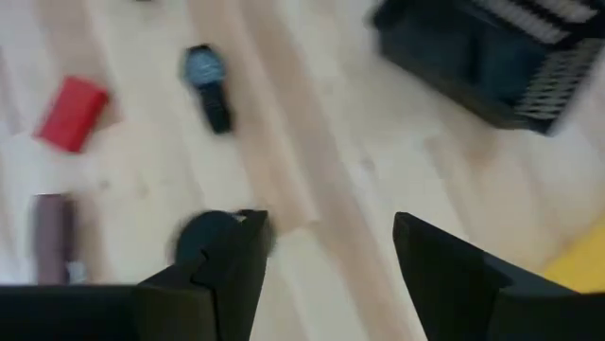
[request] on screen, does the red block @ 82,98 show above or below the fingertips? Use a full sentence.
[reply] In the 2D image, the red block @ 82,98 is above the fingertips.
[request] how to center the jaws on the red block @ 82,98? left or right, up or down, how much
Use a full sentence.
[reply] You point straight at the red block @ 82,98 after moving 0.201 metres left and 0.022 metres up.
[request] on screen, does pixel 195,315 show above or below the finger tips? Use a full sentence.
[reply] In the 2D image, pixel 195,315 is below the finger tips.
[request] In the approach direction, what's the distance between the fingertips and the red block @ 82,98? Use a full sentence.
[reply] Measured along the approach axis, the fingertips are short of the red block @ 82,98 by 0.172 metres.
